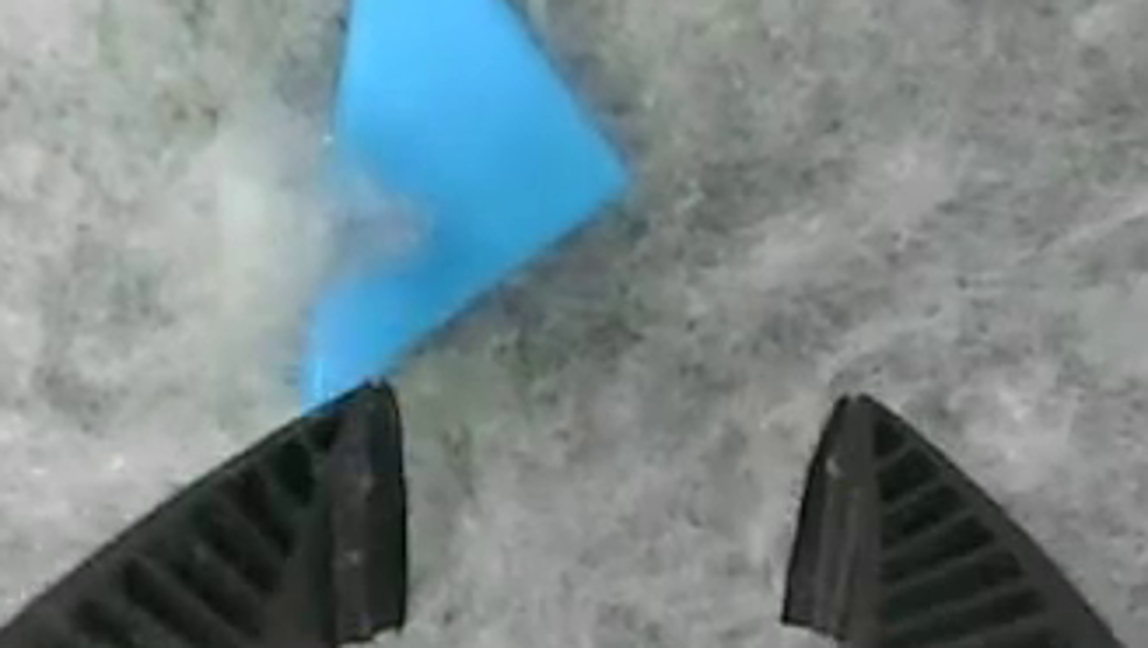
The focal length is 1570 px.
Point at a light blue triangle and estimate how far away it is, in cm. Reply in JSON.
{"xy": [453, 113], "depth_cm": 12.9}
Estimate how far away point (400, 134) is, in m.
0.129
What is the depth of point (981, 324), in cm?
14.0
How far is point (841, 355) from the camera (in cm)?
14.0
